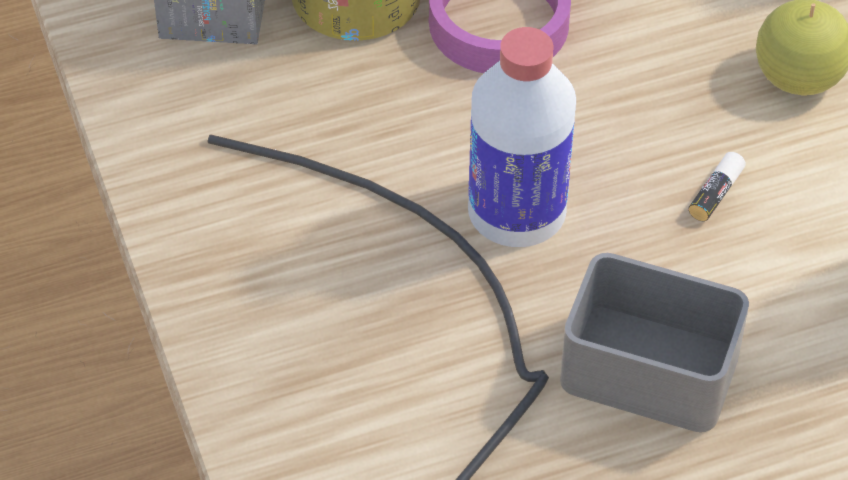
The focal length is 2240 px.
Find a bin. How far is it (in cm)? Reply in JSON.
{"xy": [653, 341], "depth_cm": 131.7}
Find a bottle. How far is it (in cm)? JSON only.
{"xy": [521, 143], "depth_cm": 128.7}
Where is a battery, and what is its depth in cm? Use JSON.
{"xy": [716, 186], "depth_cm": 137.5}
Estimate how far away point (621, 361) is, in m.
1.25
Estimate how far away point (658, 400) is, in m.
1.27
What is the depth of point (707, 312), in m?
1.30
